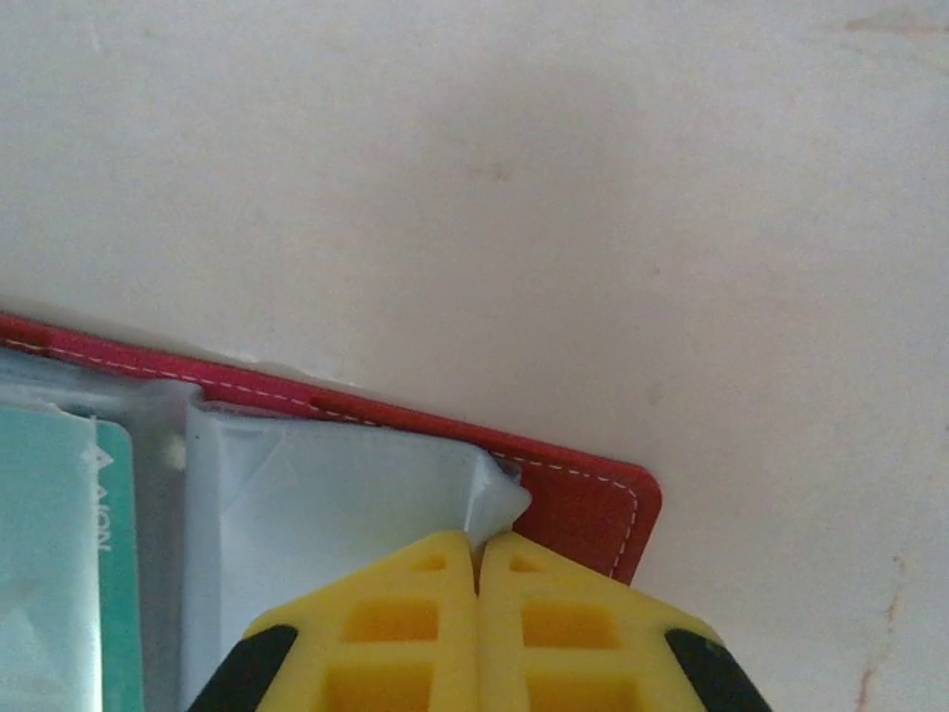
left/right + up/down from the gripper's centerline to the teal credit card at column 120, row 534
Answer in inches.
Left by 2.1 inches and up by 0.4 inches
